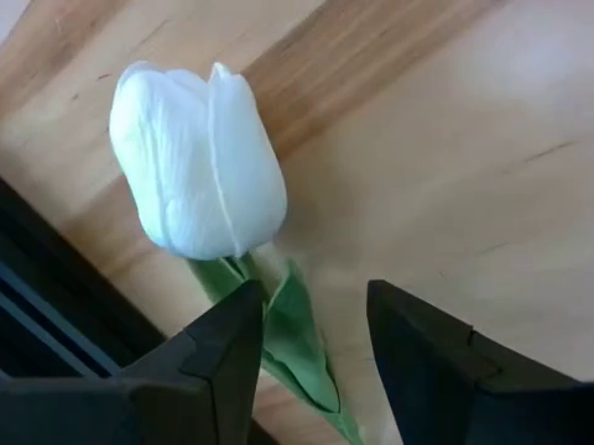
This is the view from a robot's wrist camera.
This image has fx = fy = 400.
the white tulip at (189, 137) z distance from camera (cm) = 7.9
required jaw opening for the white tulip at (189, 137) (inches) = 1.2
